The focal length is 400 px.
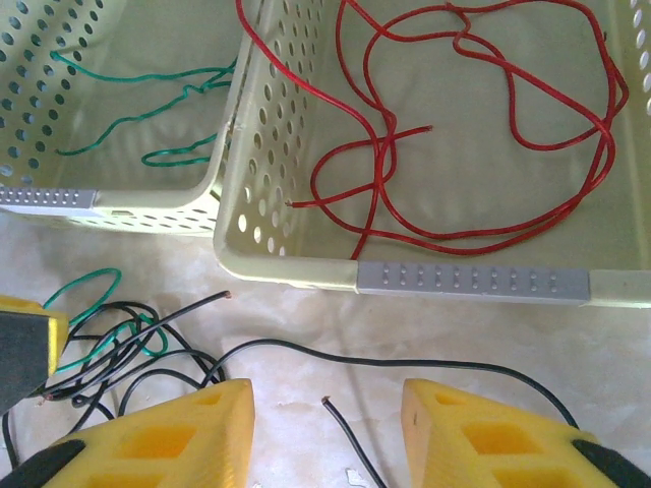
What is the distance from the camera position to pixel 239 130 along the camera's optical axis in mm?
190

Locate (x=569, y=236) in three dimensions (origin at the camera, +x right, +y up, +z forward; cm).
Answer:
(13.2, 0.6, 21.5)

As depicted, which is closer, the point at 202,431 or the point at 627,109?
the point at 202,431

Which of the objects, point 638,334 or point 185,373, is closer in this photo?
point 638,334

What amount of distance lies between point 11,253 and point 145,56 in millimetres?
197

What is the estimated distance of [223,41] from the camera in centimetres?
32.8

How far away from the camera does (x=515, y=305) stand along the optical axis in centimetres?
21.3

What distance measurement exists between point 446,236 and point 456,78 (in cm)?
11.2

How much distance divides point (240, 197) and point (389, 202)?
0.271ft

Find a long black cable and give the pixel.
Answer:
(407, 363)

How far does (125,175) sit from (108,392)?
0.518 ft

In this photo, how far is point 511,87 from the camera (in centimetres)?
25.0

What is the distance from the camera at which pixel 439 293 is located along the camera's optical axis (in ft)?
0.474

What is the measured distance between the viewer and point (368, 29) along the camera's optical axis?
11.60 inches

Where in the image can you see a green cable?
(134, 118)

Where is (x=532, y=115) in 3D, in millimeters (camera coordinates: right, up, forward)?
(126, 81, 242)

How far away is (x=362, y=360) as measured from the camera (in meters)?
0.221

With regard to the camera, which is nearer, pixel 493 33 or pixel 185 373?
pixel 185 373

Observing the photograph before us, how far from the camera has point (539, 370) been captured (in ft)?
0.657
